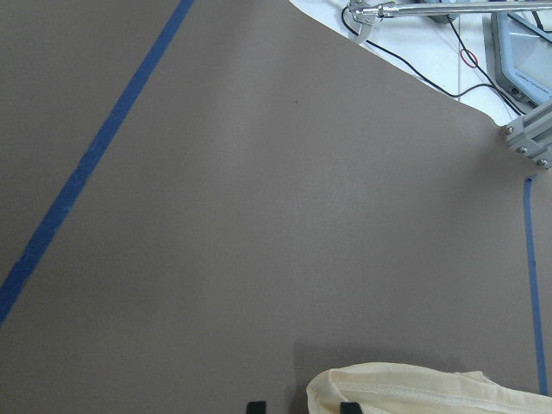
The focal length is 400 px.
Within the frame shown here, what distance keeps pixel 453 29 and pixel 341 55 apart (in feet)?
1.529

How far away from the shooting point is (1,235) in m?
0.222

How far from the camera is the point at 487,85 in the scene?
2.337 ft

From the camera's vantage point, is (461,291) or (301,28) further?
(301,28)

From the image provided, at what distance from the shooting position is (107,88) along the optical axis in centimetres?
28.4

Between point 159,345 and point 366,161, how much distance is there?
230 mm

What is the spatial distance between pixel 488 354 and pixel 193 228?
0.260 m

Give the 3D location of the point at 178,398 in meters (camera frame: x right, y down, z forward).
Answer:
(-0.055, 0.106, 0.225)

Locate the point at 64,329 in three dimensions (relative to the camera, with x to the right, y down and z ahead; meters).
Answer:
(-0.114, 0.065, 0.216)

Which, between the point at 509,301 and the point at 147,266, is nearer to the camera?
the point at 147,266

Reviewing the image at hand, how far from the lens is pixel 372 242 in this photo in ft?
1.069

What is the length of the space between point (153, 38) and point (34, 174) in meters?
0.146

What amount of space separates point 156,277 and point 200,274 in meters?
0.027

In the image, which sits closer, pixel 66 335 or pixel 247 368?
pixel 66 335

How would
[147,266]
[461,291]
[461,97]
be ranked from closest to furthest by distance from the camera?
1. [147,266]
2. [461,291]
3. [461,97]

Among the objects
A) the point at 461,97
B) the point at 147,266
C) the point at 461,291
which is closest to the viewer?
the point at 147,266

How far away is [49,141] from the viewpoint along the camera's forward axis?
0.253 metres

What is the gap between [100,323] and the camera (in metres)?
0.224

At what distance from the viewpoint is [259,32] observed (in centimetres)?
37.0

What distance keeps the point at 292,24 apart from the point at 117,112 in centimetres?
20.4

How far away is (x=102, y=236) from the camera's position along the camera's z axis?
0.797 feet

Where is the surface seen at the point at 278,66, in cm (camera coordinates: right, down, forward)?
(0.2, -12.9, 36.2)

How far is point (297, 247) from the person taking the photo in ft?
0.969
